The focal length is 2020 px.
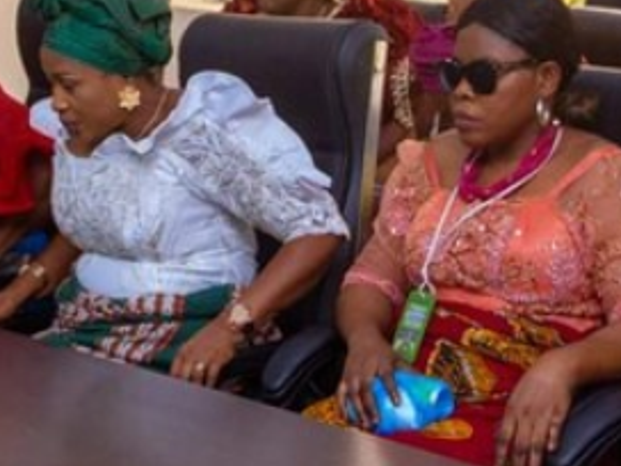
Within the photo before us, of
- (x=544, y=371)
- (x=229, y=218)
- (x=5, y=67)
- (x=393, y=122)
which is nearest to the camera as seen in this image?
(x=544, y=371)

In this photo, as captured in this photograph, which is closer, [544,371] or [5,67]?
[544,371]

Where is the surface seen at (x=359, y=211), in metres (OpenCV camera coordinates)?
(0.08, -0.04, 3.51)

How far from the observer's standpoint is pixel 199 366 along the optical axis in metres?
3.10

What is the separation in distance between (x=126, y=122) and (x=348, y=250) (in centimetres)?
43

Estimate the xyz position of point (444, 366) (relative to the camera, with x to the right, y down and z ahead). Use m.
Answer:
(0.20, 0.20, 3.09)

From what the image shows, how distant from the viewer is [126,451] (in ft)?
7.38

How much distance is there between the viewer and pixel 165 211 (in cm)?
333

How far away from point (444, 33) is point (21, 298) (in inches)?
47.8

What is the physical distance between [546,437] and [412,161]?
2.02ft

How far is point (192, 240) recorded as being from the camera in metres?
3.36

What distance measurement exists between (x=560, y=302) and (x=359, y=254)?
435mm

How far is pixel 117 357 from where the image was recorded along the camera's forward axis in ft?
11.0

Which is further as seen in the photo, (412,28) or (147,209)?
(412,28)

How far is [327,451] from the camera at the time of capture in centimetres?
224

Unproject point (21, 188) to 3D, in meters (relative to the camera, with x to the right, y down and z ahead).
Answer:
(-0.53, -0.08, 3.70)

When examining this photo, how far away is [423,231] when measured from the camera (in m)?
3.14

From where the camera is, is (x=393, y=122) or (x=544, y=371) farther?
(x=393, y=122)

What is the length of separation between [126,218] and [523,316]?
0.70 metres

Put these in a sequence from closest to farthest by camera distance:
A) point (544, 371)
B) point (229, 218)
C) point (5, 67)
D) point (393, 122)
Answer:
point (544, 371)
point (229, 218)
point (393, 122)
point (5, 67)

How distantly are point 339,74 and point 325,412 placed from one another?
631mm

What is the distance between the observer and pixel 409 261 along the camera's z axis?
10.4 feet

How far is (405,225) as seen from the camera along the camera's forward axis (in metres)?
3.21
